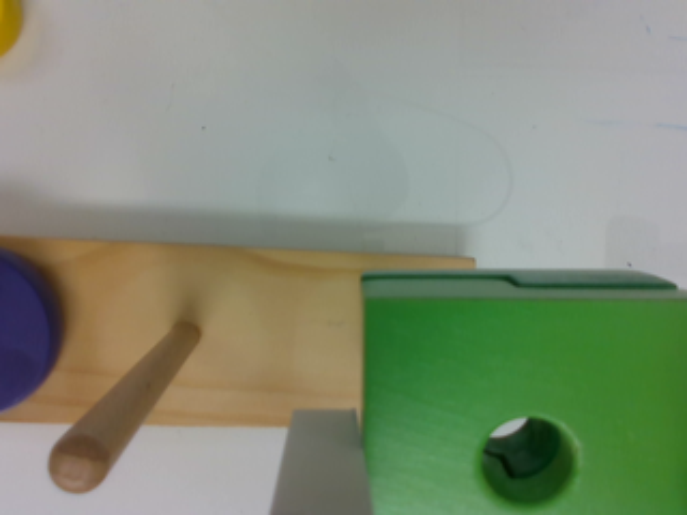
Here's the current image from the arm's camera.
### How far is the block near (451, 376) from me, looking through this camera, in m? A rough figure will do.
0.11

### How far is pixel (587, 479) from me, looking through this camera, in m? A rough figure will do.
0.11

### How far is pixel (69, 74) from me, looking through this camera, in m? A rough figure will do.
0.32

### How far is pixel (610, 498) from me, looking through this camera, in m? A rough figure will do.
0.11

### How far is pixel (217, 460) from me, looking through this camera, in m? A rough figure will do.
0.34

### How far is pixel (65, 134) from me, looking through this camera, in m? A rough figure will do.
0.32

